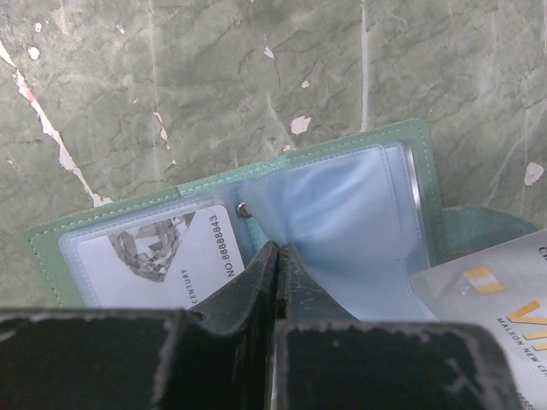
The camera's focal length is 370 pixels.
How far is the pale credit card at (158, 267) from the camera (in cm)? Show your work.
True size ≈ 6.1 cm
Edges: (90, 285), (237, 247)
Apparent size = √((237 − 90)² + (285 − 247)²) = 152 px
Depth = focal length × true size / apparent size = 370 × 6.1 / 152 = 14.8 cm
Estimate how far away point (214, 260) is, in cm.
14.7
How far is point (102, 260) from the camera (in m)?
0.144
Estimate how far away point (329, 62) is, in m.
0.141
